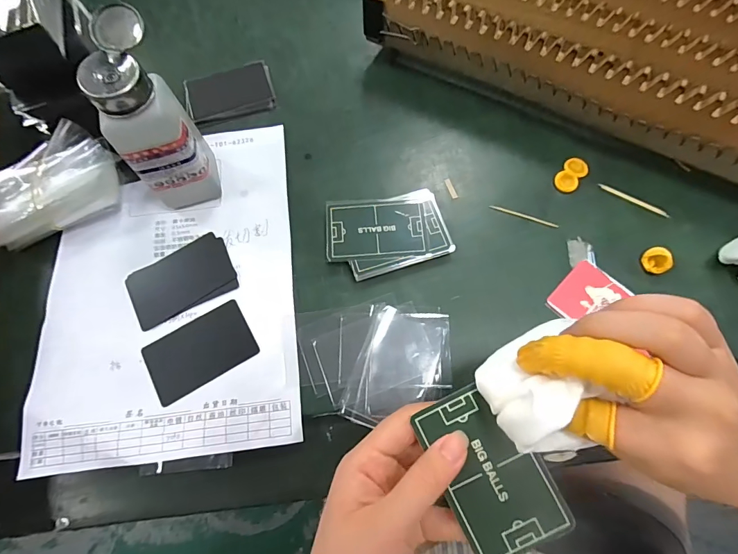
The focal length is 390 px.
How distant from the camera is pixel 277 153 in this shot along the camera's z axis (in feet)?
1.231

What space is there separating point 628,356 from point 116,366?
344mm

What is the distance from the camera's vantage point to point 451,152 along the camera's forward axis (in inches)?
14.81

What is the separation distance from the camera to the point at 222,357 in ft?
1.013

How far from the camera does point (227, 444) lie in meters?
0.284

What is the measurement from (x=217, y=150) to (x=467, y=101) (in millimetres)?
255

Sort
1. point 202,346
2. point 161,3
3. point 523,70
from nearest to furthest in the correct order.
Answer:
1. point 202,346
2. point 523,70
3. point 161,3

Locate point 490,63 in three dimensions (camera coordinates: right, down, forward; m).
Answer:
(0.113, -0.199, 0.360)

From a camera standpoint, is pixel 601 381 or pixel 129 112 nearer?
pixel 601 381

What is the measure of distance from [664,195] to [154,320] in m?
0.466

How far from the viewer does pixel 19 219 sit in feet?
1.072

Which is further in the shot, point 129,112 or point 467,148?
point 467,148

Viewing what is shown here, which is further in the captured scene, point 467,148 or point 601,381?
point 467,148

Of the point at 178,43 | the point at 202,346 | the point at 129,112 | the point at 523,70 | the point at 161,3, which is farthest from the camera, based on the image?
the point at 161,3

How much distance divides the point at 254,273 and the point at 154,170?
112 millimetres

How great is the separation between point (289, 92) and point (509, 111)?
0.745 ft

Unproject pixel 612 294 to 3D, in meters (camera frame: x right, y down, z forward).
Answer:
(0.203, 0.015, 0.322)

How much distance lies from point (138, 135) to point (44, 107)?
162 millimetres

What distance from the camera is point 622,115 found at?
13.22 inches

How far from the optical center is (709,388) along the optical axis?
0.530 ft

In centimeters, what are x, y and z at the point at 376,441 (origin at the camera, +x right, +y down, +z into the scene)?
(0.4, 8.8, 20.8)

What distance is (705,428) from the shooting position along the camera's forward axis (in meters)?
0.160

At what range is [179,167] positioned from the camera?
0.312 meters
